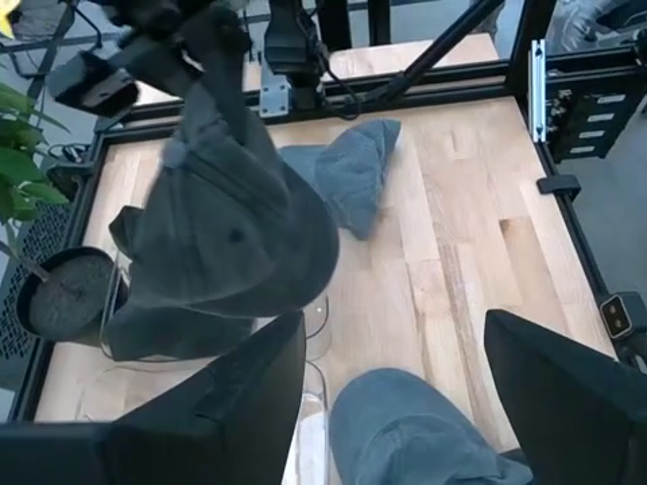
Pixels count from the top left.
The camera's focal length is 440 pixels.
Depth order question: does the point at (518, 338) come after the point at (28, 415) going away from the camera? (Y/N) Answer: N
Need depth of the point at (255, 449) from the camera. I need it in inches. Answer: 3
how far apart the point at (221, 240) and the point at (28, 415)
I need it in inches. Answer: 17
For this image, is the camera closer to the point at (463, 73) or not, when compared with the point at (623, 220)? (Y/N) Answer: Y
How much distance separates the camera from the point at (255, 127)? I need it in inches. Answer: 12
Give the 3D distance separating the point at (518, 338) and the point at (255, 449). I need it in inches. Answer: 2
What's the depth of the point at (221, 240) in this frame? I need it in inches. Answer: 12
